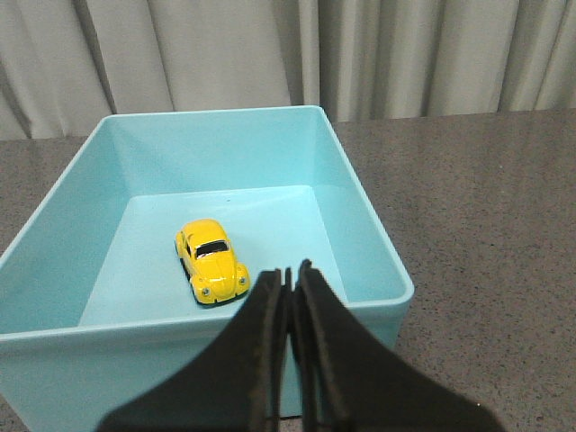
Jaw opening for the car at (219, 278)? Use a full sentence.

The span of the car at (219, 278) from edge to edge is 4.7cm.

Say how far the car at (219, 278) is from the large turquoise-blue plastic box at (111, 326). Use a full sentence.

The distance from the car at (219, 278) to the large turquoise-blue plastic box at (111, 326) is 14.7cm.

